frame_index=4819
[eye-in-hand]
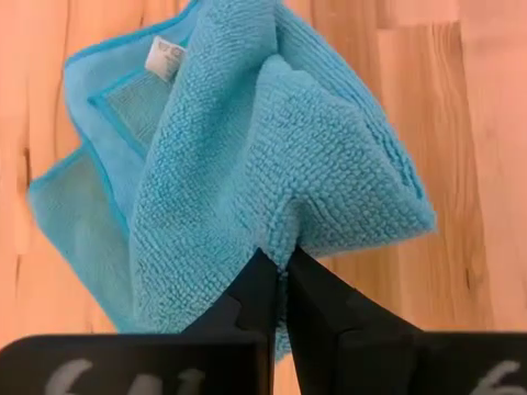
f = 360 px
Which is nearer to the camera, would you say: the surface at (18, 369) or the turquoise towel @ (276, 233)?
The surface at (18, 369) is in front.
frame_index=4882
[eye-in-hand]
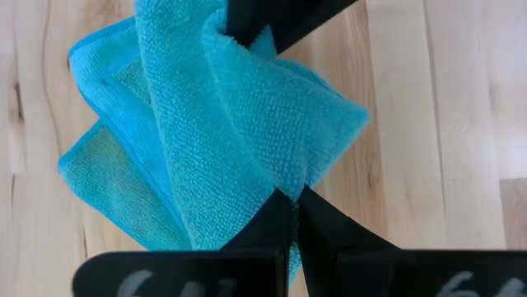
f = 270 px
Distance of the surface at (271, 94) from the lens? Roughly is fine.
Close to 0.10 m.
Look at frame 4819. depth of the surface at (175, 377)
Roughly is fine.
The camera is 0.04 m from the surface at (175, 377).
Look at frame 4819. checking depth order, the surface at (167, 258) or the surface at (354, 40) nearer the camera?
The surface at (167, 258) is in front.
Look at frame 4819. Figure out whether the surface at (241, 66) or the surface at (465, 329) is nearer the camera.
The nearer one is the surface at (241, 66).
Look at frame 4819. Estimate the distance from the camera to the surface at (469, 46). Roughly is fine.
Maybe 0.20 m.
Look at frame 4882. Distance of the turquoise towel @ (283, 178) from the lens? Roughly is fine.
Approximately 0.10 m.
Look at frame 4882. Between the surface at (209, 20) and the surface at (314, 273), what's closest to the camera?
The surface at (314, 273) is the nearer one.
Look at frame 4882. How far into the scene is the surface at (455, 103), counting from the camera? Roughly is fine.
Estimated at 0.20 m.
